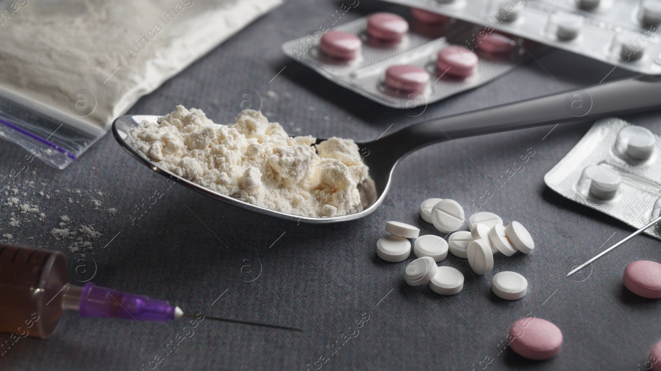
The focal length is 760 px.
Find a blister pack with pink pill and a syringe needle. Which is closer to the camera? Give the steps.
Blister pack with pink pill: at (409, 57), depth ≈ 21.7 cm
Syringe needle: at (246, 322), depth ≈ 13.9 cm
Depths: 13.9 < 21.7
Closer to the camera: syringe needle
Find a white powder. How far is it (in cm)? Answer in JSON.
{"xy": [257, 161], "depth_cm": 15.2}
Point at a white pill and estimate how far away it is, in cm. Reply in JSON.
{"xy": [635, 142], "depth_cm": 17.5}
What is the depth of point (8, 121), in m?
0.18
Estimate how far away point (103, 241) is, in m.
0.15
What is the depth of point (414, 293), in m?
0.15
